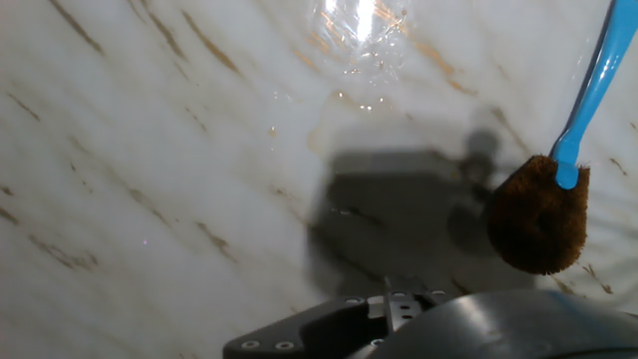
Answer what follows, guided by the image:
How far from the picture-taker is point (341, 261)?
44.0 centimetres

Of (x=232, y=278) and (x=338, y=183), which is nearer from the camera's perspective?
(x=338, y=183)

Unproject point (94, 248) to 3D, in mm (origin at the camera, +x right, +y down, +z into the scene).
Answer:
(-232, 67, 454)

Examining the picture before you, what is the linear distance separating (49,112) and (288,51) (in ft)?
0.766

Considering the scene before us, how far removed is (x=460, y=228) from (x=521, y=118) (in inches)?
4.47

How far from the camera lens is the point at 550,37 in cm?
38.3

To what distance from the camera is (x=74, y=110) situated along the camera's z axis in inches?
16.65

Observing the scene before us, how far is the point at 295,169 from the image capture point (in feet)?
1.386

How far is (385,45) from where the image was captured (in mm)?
393

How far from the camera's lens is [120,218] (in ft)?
1.460

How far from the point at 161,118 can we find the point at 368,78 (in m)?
0.194

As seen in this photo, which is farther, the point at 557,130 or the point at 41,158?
the point at 41,158

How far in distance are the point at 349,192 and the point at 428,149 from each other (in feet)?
0.272

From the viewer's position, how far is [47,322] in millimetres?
477

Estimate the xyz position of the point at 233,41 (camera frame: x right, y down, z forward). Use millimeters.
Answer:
(-81, -124, 400)

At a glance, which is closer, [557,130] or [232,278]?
[557,130]

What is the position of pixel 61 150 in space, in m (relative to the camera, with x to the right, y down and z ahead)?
(-0.252, -0.030, 0.433)

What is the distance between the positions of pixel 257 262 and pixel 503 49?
29.8 cm

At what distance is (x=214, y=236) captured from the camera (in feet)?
1.453

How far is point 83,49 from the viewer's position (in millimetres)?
410

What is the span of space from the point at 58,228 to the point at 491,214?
41.7 cm
